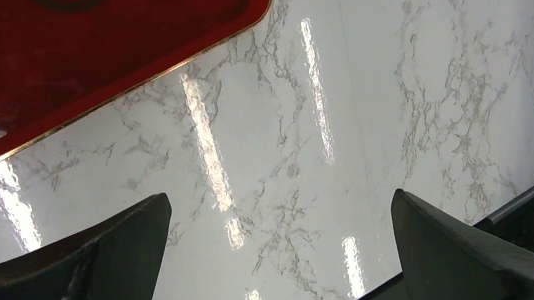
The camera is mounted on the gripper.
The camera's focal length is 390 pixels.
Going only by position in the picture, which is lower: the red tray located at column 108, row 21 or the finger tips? The finger tips.
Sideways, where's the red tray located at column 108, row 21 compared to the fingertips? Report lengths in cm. Left: 11.0 cm.
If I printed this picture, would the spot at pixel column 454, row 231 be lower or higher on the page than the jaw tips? Lower.
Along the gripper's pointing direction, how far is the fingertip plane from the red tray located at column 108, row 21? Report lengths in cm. Around 14.4 cm.
